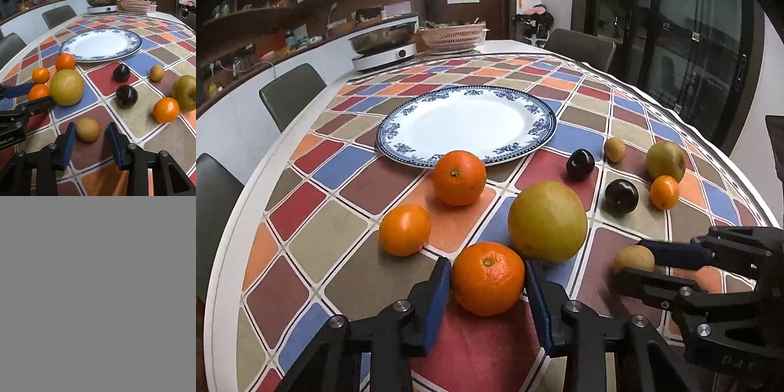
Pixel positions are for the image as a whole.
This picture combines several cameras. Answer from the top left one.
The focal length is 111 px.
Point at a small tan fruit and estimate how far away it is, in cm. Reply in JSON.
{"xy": [87, 129], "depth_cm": 10.8}
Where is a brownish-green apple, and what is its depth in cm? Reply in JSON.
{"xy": [186, 93], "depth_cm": 9.5}
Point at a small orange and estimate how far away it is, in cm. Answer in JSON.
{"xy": [165, 109], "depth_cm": 10.2}
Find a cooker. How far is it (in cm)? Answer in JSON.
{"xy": [102, 8], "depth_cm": 59.7}
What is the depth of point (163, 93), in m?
0.14
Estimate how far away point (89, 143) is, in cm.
12.0
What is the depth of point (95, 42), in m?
0.28
